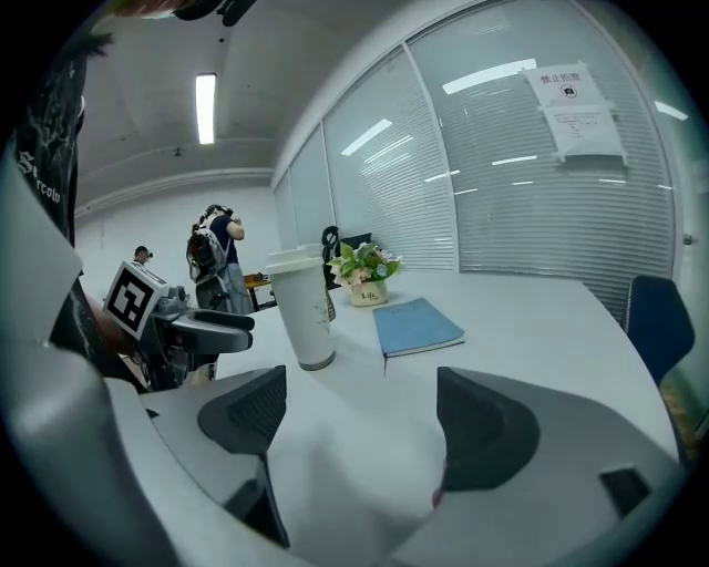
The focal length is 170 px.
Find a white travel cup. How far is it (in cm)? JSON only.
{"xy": [296, 276], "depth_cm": 22.0}
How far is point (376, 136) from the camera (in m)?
0.983
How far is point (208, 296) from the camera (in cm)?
108.0
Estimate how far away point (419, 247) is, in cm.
98.3
